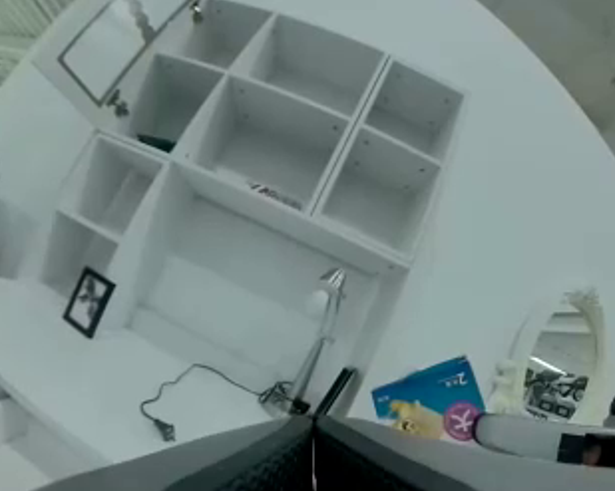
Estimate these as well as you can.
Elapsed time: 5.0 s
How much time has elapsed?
The elapsed time is 5.0 s.
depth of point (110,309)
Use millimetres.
Point (110,309) sits about 722 millimetres away.
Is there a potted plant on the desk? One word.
No
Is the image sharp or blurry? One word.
Blurry
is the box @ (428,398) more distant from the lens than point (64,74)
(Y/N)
N.
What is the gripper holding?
Nothing clearly visible
